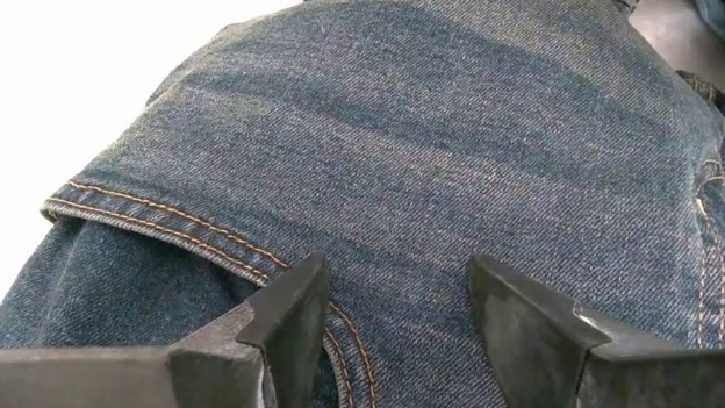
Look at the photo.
Q1. Tell which is farther away: the surface at x=422, y=263 or the surface at x=353, y=40.
A1. surface at x=353, y=40

Q2. Tell which is farther away: the surface at x=286, y=108 or the surface at x=194, y=231.
A2. surface at x=286, y=108

Q3. Looking at this photo, what's the depth of the surface at x=446, y=191 (inches)?
A3. 5.0

Q4. Camera distance of the surface at x=134, y=255 (inches)?
A4. 4.8

